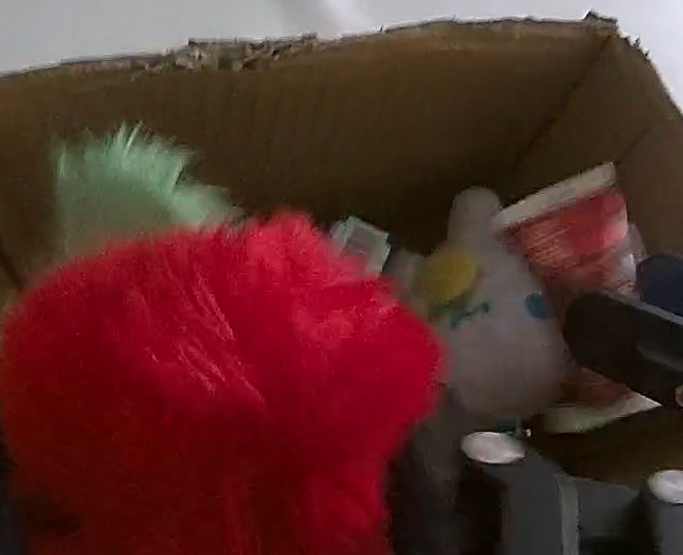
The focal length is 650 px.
What distance separates the point at 273,275 from the camera? In cm, please. Answer in JSON. Answer: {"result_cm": 9.5}
How much is the distance from the point at 237,542 to the point at 362,364? In cm, please. Answer in JSON. Answer: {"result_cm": 3.1}
What's the distance from my viewpoint to the point at 237,542? In cm, please. Answer in JSON. Answer: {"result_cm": 8.8}
I'd like the distance from the camera to the point at 129,381. In cm, please. Answer in JSON. Answer: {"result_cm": 8.2}
depth of the point at 362,364
In cm, please. Answer in JSON. Answer: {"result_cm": 9.2}
Give the 3D distance separating the point at 261,319 and the point at 129,381. In cm, please. Answer in JSON. Answer: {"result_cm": 2.0}
